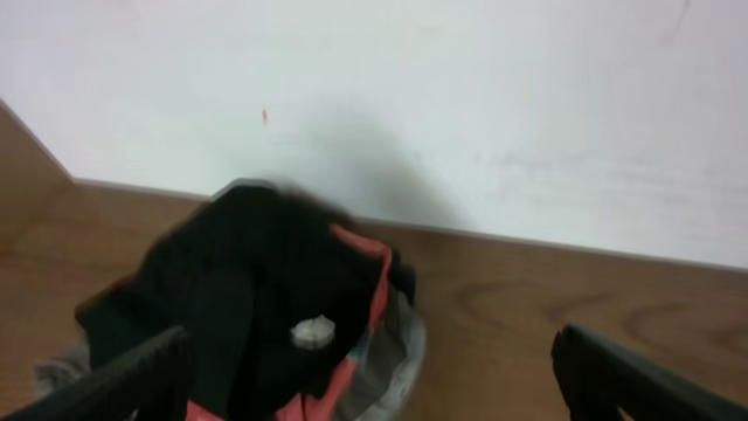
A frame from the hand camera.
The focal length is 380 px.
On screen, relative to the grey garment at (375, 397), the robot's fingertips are higher.
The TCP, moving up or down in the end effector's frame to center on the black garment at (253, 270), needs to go 12.0cm down.
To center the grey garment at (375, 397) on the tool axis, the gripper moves 0.1cm left and 23.3cm down.
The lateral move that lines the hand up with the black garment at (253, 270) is 10.8cm left.
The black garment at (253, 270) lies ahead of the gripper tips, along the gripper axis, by 20.2cm.
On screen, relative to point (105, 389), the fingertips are higher.
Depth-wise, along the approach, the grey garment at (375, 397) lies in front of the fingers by 16.5cm.
